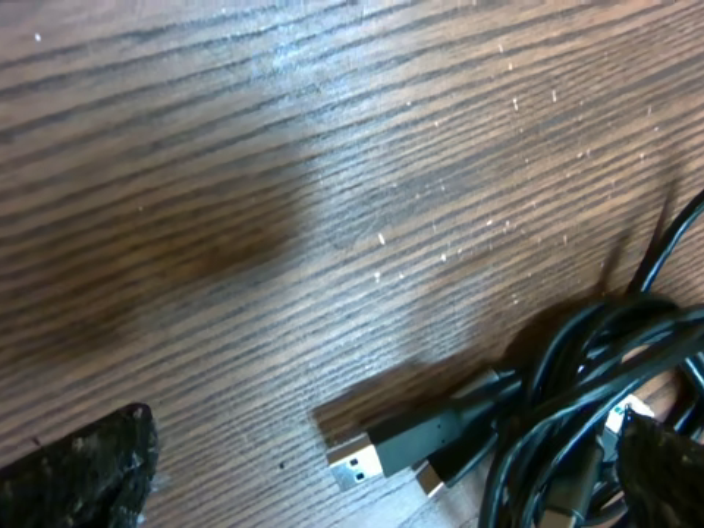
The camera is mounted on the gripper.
Prompt: Pixel (247, 57) is how far from pixel (37, 355)?
[a] 9 cm
[b] 5 cm
Response: [a]

Prompt: What's the distance to pixel (657, 121) from the camera position?
[a] 14 cm
[b] 7 cm
Response: [a]

Prompt: What's the distance between pixel (587, 373) and pixel (657, 121)?
[a] 4 cm
[b] 18 cm
[c] 2 cm
[d] 8 cm
Response: [d]

Prompt: I'm checking: pixel (587, 373) further than 6 cm from the camera?
[a] No
[b] Yes
Response: [b]

Prompt: What distance is pixel (338, 503) from the camera at?
[a] 15 cm
[b] 28 cm
[c] 8 cm
Response: [a]

Prompt: Depth estimate for pixel (178, 273), please.
[a] 20 cm
[b] 7 cm
[c] 12 cm
[d] 34 cm
Response: [c]

Prompt: Determine whether pixel (141, 170) is located at a distance greater than 20 cm from the camera.
[a] No
[b] Yes
Response: [a]

